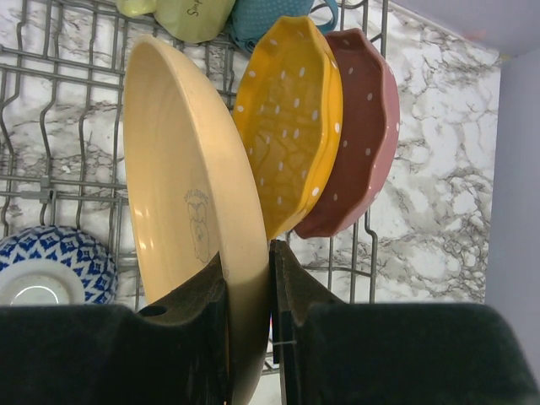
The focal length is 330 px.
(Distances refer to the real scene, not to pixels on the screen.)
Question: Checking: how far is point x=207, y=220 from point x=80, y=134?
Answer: Around 21.7 centimetres.

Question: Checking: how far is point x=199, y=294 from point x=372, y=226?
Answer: Around 42.1 centimetres.

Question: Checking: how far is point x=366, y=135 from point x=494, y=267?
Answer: Around 47.9 centimetres.

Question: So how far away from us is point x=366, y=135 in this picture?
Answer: The camera is 27.3 centimetres from point x=366, y=135.

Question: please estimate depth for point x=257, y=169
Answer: It's about 34.2 centimetres away.

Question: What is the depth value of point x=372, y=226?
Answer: I'd estimate 47.4 centimetres.

